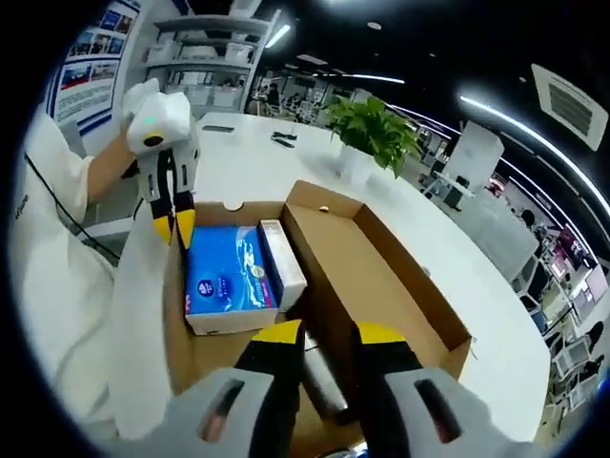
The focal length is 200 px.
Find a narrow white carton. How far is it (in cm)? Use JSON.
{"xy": [284, 276], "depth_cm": 21.6}
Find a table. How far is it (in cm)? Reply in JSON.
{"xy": [239, 163], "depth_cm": 56.0}
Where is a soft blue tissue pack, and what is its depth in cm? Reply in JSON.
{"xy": [227, 277], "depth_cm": 19.3}
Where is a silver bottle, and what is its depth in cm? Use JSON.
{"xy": [322, 382], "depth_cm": 16.3}
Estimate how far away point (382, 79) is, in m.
3.942
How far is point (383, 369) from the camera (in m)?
0.060
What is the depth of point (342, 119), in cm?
62.9
